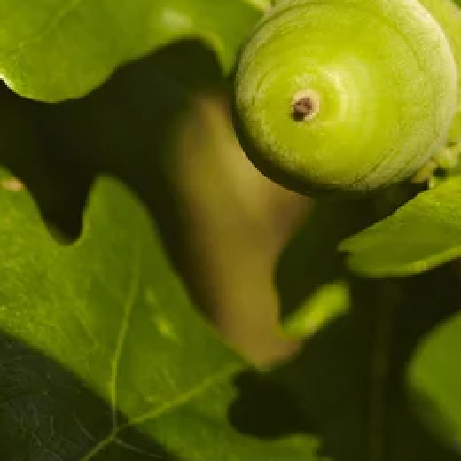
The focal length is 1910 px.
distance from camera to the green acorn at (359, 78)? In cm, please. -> 12.4 centimetres
